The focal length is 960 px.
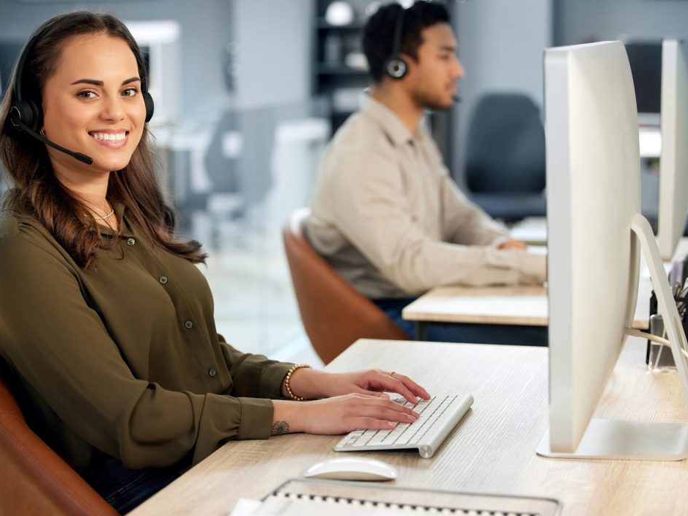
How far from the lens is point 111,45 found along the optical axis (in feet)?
4.87

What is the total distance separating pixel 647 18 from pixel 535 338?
18.2 ft

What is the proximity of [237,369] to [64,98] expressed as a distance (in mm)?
524

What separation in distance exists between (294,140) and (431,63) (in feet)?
5.06

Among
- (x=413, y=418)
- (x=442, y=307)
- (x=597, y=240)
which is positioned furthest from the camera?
(x=442, y=307)

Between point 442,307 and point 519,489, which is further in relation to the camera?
point 442,307

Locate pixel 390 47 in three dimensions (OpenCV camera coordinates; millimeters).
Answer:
(138, -628, 2874)

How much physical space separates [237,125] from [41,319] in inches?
104

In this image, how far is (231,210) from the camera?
12.7ft

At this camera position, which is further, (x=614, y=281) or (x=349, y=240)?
(x=349, y=240)

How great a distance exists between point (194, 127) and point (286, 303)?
3.60ft

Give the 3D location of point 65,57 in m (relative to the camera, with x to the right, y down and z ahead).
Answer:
(-0.42, -0.30, 1.44)

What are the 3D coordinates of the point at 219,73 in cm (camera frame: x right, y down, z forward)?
(-119, -176, 921)

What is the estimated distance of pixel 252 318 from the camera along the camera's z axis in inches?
162

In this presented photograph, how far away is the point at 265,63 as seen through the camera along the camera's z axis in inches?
330

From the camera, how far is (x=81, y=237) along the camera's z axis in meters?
1.38

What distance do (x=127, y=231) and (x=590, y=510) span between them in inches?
34.6

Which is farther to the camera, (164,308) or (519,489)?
(164,308)

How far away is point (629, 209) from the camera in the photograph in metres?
1.13

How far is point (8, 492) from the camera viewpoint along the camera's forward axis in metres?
1.27

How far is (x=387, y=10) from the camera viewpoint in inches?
115

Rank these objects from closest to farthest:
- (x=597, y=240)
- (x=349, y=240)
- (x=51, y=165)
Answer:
(x=597, y=240) → (x=51, y=165) → (x=349, y=240)

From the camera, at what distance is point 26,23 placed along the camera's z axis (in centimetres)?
852
